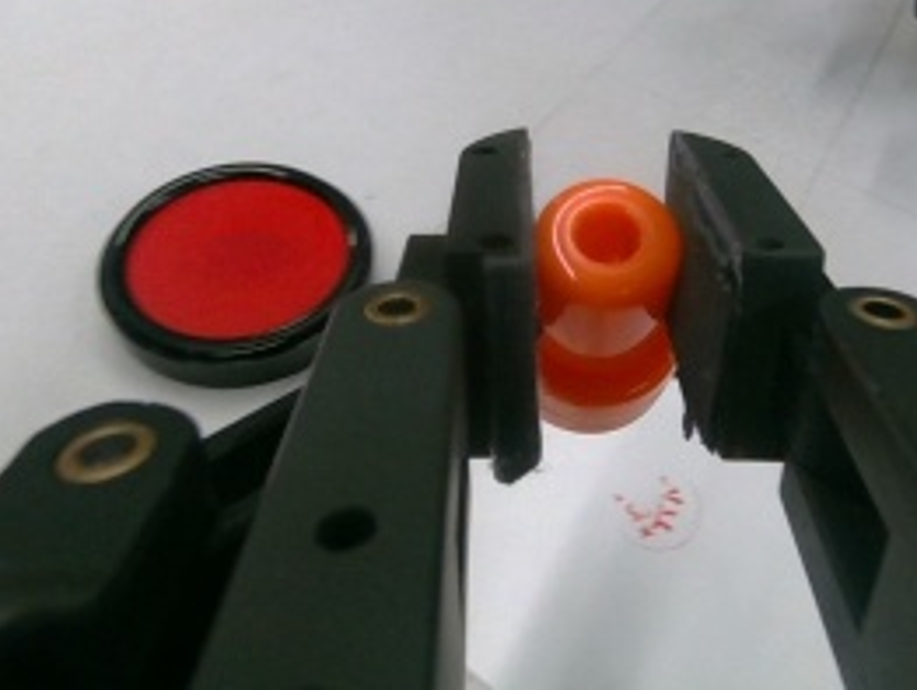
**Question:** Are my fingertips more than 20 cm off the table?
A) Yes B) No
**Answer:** B)

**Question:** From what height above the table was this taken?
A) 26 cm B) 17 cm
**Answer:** B)

